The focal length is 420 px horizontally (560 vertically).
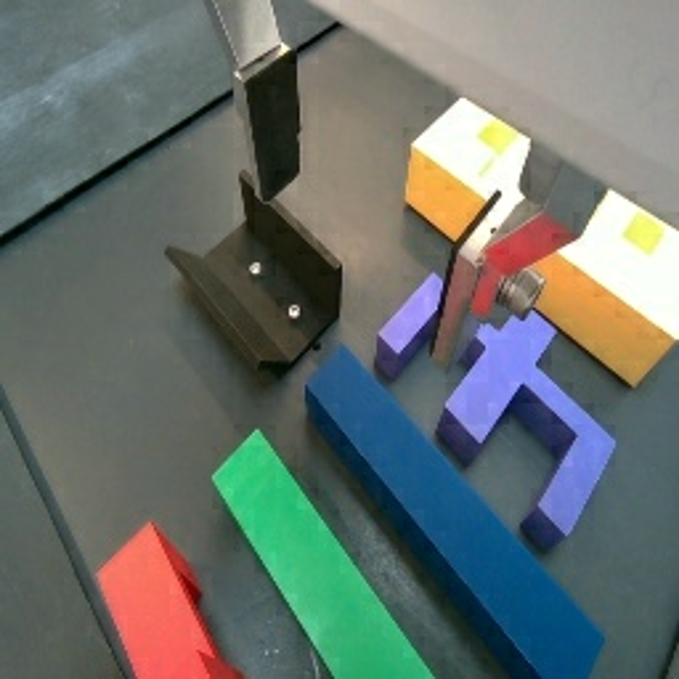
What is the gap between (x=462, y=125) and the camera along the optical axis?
0.383 m

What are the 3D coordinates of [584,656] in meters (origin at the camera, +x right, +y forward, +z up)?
(0.133, 0.215, -0.125)

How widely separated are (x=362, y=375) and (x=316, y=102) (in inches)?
12.14

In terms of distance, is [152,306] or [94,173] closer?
[152,306]

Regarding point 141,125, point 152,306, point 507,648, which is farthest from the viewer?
point 141,125

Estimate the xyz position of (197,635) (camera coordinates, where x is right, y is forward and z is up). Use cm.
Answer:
(-6.3, 19.1, -10.4)

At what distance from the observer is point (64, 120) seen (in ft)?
1.458

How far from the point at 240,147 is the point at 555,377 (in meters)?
0.354

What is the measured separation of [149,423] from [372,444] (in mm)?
170

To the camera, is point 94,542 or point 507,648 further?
point 94,542

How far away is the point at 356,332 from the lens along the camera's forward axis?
0.347 m

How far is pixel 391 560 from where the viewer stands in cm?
27.0

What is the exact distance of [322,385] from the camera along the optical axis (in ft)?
0.929

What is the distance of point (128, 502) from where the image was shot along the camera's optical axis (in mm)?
285

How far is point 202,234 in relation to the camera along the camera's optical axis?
394 millimetres

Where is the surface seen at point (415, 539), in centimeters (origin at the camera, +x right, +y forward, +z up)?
(5.2, 25.9, -9.5)

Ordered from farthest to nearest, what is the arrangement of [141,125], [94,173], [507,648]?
[141,125], [94,173], [507,648]

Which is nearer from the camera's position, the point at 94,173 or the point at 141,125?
the point at 94,173

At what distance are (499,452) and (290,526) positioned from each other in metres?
0.160

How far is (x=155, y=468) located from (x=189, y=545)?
51mm

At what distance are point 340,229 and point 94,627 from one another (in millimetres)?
299

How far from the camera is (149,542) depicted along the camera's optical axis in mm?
209

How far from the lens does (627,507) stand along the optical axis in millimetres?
285
